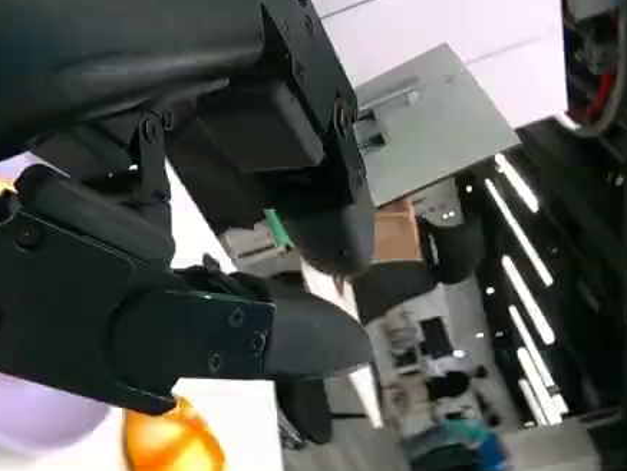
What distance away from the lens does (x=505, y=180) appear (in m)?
5.018

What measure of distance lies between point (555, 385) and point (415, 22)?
3876 millimetres

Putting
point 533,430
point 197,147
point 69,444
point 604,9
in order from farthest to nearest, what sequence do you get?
point 533,430 > point 604,9 > point 197,147 > point 69,444

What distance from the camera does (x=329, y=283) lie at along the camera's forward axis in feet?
4.245

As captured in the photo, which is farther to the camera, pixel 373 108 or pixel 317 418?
pixel 317 418

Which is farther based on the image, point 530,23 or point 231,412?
point 530,23

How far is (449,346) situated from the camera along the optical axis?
5.115 metres

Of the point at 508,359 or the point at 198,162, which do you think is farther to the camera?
the point at 508,359

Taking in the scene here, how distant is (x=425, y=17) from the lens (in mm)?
2071

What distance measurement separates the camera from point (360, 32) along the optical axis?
2101mm

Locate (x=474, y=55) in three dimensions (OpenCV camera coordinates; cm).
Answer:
(60.4, -68.3, 215.1)

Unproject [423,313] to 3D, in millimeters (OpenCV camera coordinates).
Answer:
(984, 703, 5201)

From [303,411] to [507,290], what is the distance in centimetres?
369.5

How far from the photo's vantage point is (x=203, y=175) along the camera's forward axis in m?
0.894

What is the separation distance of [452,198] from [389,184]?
3901mm

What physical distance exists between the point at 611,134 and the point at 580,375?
2143 mm

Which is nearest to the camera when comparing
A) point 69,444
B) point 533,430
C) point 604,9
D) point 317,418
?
point 69,444

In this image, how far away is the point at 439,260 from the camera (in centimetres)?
204.4

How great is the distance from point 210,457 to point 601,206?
166.53 inches

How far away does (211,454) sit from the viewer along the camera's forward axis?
1.375 ft

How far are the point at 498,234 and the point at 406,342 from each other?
125.0 cm

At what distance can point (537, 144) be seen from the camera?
4.595m

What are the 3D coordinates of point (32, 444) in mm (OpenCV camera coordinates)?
(-138, 103, 271)
